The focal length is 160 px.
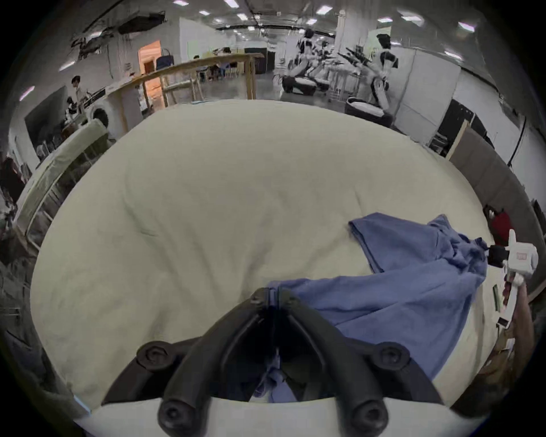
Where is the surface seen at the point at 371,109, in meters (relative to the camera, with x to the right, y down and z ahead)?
(1.342, -1.495, 1.601)

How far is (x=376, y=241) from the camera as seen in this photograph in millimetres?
218

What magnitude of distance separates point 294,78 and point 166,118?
10.137 ft

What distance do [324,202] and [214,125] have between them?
1.389ft

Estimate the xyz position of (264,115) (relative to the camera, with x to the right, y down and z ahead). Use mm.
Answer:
(-33, -372, 507)

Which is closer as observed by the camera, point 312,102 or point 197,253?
point 197,253

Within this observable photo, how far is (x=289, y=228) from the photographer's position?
22.6cm

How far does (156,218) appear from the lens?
218 mm

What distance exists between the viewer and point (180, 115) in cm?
53.0

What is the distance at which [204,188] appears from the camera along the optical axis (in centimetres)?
26.3

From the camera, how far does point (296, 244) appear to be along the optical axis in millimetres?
211

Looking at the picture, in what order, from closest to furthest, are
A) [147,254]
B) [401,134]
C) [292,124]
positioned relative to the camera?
[147,254] < [292,124] < [401,134]

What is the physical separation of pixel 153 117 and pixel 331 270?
990 millimetres

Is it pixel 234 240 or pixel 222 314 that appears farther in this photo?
pixel 234 240

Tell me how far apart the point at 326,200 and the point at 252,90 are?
147.4cm

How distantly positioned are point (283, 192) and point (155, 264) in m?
0.224

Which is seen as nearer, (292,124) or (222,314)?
(222,314)

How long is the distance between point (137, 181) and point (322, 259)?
0.396 metres

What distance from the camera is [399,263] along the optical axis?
0.172 metres

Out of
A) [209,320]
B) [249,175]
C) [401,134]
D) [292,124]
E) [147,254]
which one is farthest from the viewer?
[401,134]

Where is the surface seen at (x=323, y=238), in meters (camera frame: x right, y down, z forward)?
(0.070, 0.027, 0.219)

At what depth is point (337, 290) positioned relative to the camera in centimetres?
14.8

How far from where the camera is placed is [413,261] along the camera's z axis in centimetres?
16.7
